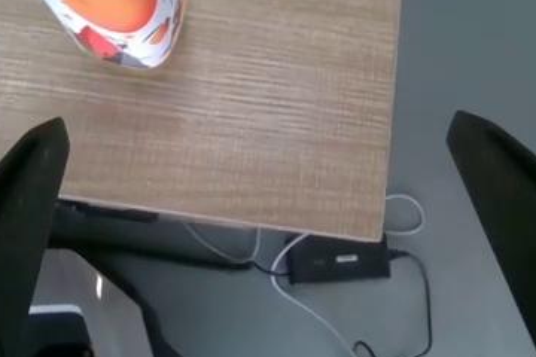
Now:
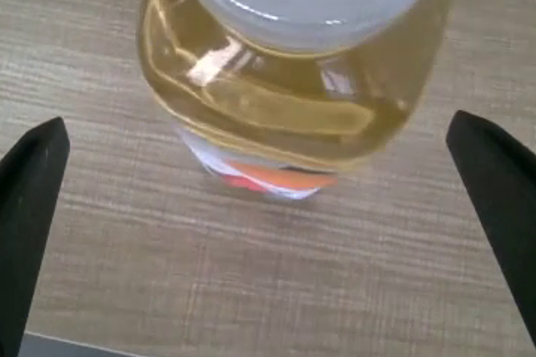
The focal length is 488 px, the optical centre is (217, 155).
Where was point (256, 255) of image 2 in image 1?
[122, 114]
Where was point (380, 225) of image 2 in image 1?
[213, 90]
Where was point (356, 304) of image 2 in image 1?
[195, 146]
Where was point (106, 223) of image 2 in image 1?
[6, 95]
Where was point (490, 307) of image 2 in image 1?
[291, 145]
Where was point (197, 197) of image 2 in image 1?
[77, 73]
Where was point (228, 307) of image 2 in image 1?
[100, 152]
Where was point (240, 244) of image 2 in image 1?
[110, 107]
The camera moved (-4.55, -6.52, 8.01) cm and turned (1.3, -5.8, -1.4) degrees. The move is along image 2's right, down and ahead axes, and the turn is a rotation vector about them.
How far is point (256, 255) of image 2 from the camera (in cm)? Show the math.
Match in image 1: (122, 114)
Lens distortion: small
With the camera's turn undone = (122, 114) rotated by (-1.3, 5.8, 1.4) degrees = (173, 124)
Parallax in y = 124 - 255 = -131 px
Pixels from centre = 124 - 155 = -31 px
Depth = (focal length * move down - pixels from centre * move ahead) / parallax = (488 * (-6.52) - (-31) * 8.01) / (-131) = (-3181.76 - (-248.31)) / (-131) = -2933.45 / (-131) = 22.4 cm
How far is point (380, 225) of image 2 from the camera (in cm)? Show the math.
Match in image 1: (213, 90)
Lens distortion: small
With the camera's turn undone = (213, 90) rotated by (-1.3, 5.8, 1.4) degrees = (264, 102)
Parallax in y = 102 - 225 = -123 px
Pixels from centre = 102 - 155 = -53 px
Depth = (focal length * move down - pixels from centre * move ahead) / parallax = (488 * (-6.52) - (-53) * 8.01) / (-123) = (-3181.76 - (-424.53)) / (-123) = -2757.23 / (-123) = 22.4 cm
